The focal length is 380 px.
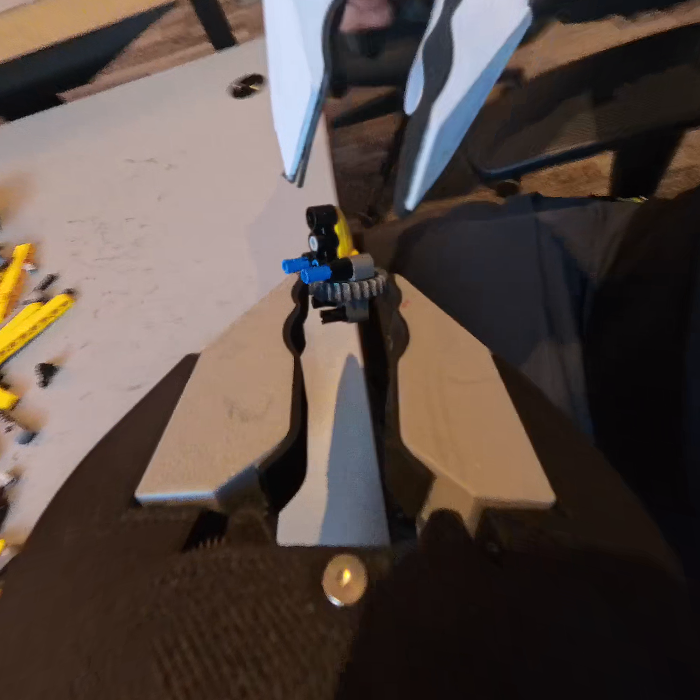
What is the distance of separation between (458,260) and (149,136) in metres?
0.296

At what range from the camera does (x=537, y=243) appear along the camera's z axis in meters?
0.294

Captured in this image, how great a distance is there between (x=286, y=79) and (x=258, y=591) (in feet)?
0.361

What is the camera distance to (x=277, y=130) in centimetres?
9.9

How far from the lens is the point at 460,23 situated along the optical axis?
92mm

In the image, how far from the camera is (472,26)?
0.306ft

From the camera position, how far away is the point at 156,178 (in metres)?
0.299

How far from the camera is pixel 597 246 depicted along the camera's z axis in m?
0.280

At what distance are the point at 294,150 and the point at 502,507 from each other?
96 millimetres

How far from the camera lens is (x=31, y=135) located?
370 mm

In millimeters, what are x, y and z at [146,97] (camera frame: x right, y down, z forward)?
(-201, -252, 351)

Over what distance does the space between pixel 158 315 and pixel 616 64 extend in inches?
15.47

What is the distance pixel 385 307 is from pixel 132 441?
0.084 meters

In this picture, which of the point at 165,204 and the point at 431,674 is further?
the point at 165,204

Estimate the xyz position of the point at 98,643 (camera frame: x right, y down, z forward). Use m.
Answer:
(-0.029, 0.033, 0.048)

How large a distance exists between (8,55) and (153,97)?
138 mm

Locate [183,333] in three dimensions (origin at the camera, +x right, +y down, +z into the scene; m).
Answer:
(-0.102, -0.013, 0.235)

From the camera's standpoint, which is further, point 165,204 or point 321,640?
point 165,204

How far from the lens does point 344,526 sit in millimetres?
176

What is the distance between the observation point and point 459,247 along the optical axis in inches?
12.28
